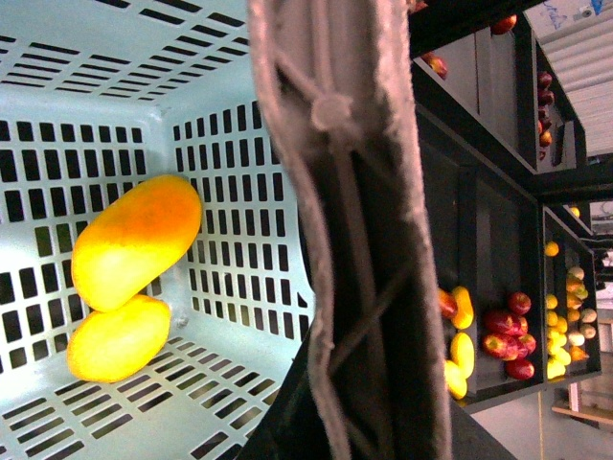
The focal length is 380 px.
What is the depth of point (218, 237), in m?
0.315
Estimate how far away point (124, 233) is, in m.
0.251
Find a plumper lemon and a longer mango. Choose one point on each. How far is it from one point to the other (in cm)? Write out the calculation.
Plumper lemon: pixel (118, 337), depth ≈ 26.6 cm
Longer mango: pixel (138, 239), depth ≈ 25.6 cm
Gap across the image ≈ 7.2 cm
Depth gap = 26.6 − 25.6 = 1.0 cm
Straight-line distance = √(gap across the image² + depth gap²) = √(7.2² + 1.0²) = 7.3 cm
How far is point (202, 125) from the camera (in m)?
0.301
